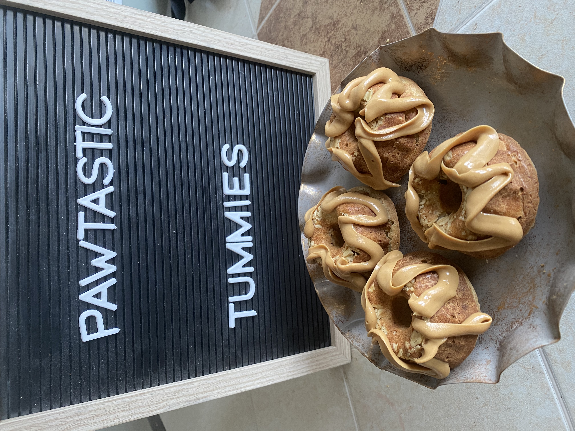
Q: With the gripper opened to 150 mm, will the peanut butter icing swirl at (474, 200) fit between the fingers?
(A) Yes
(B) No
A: (A) Yes
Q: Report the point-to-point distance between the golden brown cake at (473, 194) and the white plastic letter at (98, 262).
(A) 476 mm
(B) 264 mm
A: (B) 264 mm
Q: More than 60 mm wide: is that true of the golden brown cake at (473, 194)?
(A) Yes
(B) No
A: (A) Yes
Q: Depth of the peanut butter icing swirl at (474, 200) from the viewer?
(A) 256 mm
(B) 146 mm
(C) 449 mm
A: (A) 256 mm
